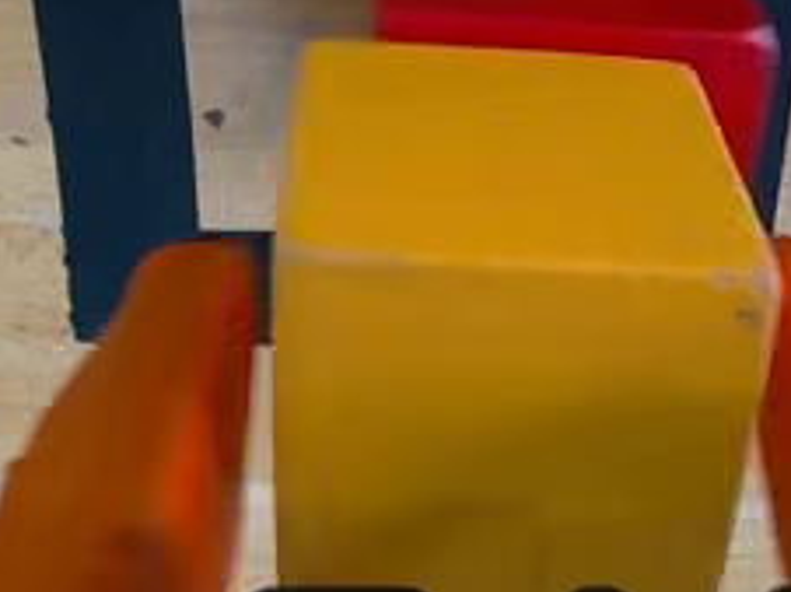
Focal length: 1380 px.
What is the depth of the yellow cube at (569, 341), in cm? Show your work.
Real size ~ 3.9 cm
Edges: (279, 326), (772, 353)
Apparent size = sqrt((772 - 279)**2 + (353 - 326)**2) = 494 px
Distance from the camera = focal length * real size / apparent size = 1380 * 3.9 / 494 = 10.9 cm
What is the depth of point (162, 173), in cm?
19.4
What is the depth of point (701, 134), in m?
0.121
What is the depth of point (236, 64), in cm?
18.5
